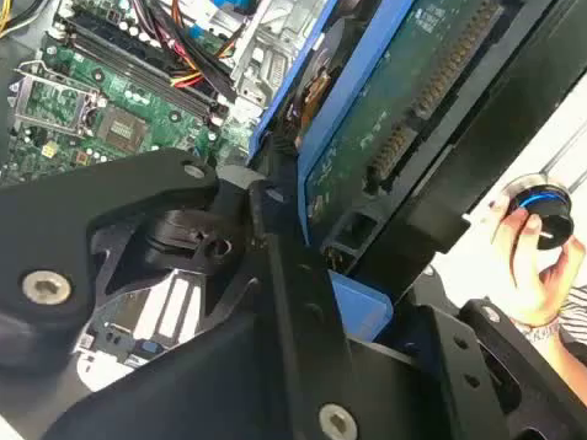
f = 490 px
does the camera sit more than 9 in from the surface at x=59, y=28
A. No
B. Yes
B.
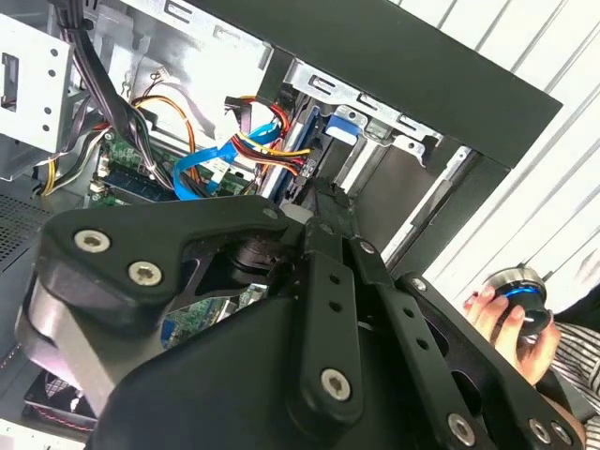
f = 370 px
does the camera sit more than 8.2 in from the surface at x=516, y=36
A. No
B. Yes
B.
